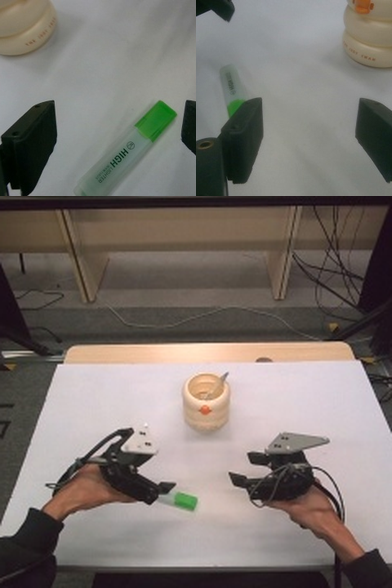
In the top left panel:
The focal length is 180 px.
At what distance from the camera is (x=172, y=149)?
0.565 ft

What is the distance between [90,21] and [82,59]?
0.217ft

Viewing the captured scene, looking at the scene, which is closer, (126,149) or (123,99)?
(126,149)

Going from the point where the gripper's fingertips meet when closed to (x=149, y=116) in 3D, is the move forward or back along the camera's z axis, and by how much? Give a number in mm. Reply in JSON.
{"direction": "forward", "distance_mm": 63}

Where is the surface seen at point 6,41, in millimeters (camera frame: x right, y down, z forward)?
(-103, -64, 204)

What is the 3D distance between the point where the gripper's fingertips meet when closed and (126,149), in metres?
0.070

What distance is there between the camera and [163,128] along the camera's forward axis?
172mm

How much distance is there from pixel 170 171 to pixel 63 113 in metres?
0.125

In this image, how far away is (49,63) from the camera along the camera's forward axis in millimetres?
227

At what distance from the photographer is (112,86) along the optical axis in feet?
0.677

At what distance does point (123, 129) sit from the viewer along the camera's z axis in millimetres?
185

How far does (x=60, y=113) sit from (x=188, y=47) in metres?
0.177

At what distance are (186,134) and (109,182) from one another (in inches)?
3.90

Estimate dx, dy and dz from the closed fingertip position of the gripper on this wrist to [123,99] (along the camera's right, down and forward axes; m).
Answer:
(0.014, -0.005, 0.085)

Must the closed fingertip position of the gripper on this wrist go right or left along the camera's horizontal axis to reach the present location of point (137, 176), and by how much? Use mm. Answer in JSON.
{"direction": "right", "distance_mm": 23}

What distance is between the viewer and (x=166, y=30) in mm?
234

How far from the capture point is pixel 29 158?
6.9 centimetres

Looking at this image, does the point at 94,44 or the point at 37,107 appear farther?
the point at 94,44

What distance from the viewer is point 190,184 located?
0.159 meters

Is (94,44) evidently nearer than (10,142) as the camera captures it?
No

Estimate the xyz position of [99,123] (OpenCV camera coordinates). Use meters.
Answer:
(0.002, 0.027, 0.190)

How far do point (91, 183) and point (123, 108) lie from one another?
0.268ft

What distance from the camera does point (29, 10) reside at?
18.5cm

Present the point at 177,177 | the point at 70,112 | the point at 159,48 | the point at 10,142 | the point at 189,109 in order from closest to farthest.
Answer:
the point at 10,142, the point at 189,109, the point at 177,177, the point at 70,112, the point at 159,48

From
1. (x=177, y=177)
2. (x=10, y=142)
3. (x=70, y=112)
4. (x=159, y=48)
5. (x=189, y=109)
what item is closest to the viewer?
(x=10, y=142)

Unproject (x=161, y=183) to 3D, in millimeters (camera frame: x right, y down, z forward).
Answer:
(59, 79, 161)
